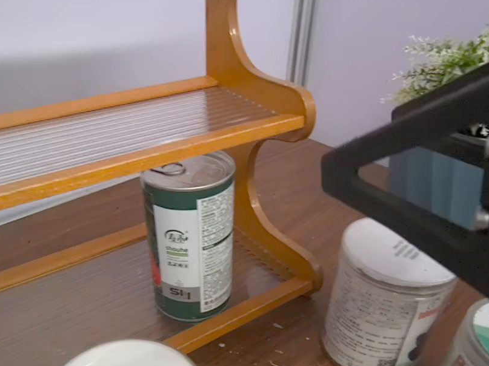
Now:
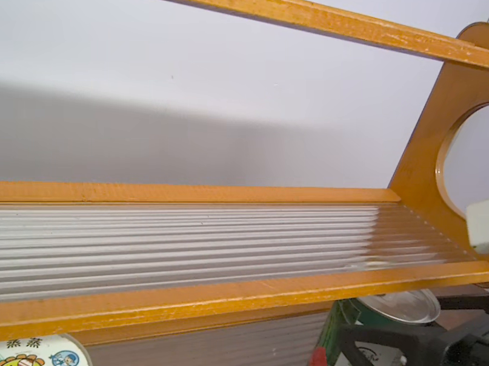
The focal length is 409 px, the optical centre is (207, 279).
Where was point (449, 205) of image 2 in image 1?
[252, 71]
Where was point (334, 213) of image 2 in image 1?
[137, 110]
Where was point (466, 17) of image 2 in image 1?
out of view
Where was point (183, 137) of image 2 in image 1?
[10, 87]
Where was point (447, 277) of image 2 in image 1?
[234, 135]
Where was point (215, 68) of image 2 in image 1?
[14, 1]
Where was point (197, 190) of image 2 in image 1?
out of view
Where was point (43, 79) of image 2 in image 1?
out of view
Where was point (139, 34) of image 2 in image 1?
out of view
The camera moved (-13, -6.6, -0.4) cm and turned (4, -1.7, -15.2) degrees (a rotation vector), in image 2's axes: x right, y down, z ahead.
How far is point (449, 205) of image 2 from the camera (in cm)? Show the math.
In image 1: (252, 71)
Lens distortion: small, but non-square pixels can throw off triangulation
Depth by eye ≈ 37.5 cm
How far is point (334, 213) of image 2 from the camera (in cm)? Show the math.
In image 1: (137, 110)
Lens distortion: small, but non-square pixels can throw off triangulation
Depth by eye ≈ 36.8 cm
